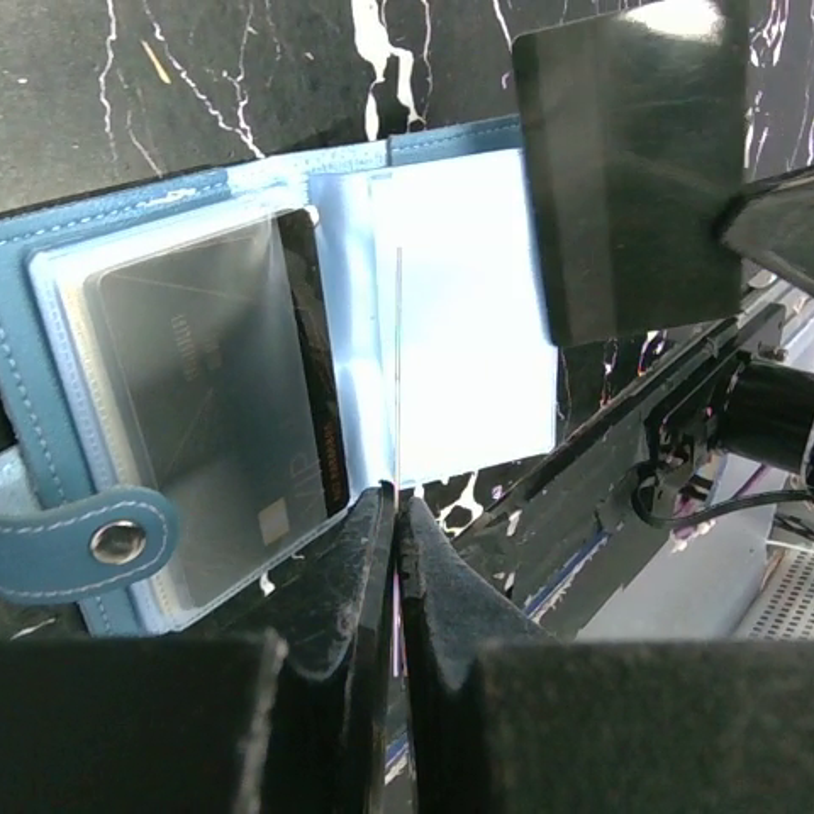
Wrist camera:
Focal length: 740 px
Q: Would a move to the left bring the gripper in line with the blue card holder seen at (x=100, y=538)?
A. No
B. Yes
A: B.
